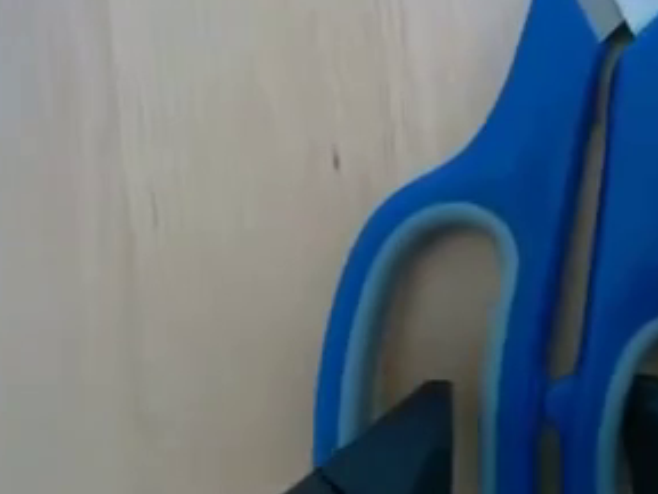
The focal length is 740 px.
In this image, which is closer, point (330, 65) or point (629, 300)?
point (629, 300)

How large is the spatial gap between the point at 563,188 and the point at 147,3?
0.234ft

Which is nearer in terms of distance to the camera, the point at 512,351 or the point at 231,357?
the point at 512,351

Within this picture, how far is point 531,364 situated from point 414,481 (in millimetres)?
30

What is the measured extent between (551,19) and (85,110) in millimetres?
74

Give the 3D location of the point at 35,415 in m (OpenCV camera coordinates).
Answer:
(-0.047, 0.028, 0.128)

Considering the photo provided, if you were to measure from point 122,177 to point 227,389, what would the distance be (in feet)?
0.122

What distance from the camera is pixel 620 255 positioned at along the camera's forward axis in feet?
0.293

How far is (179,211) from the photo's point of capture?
0.119 metres

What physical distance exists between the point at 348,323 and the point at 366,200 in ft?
0.061

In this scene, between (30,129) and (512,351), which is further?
(30,129)

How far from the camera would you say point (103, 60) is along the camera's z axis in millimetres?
125

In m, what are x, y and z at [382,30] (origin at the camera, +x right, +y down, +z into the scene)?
(0.008, -0.031, 0.108)

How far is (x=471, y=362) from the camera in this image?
101 mm

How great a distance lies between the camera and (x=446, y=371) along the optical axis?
4.03 inches

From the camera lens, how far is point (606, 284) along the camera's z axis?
90 millimetres

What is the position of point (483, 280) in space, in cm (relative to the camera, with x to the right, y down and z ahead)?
(2.2, 0.5, 10.1)

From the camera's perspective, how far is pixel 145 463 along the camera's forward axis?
0.120m

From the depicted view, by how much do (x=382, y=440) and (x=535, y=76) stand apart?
0.050 m

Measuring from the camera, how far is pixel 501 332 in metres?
0.096

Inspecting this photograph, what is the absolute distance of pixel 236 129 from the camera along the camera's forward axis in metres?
0.116
